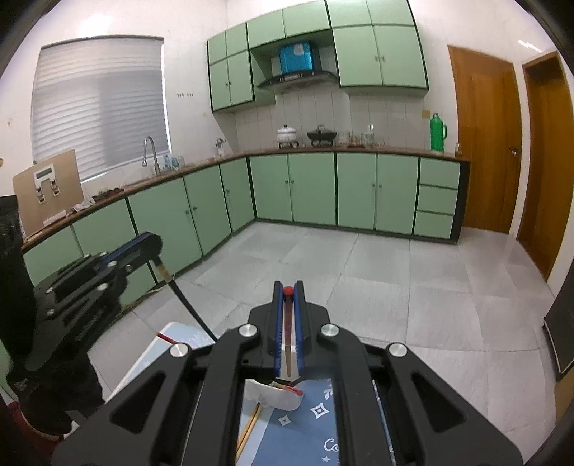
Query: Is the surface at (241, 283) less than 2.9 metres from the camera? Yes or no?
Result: yes
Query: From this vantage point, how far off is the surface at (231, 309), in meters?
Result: The surface at (231, 309) sits about 1.26 metres away.
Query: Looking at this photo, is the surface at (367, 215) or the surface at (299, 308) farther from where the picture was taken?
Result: The surface at (367, 215) lies farther out.
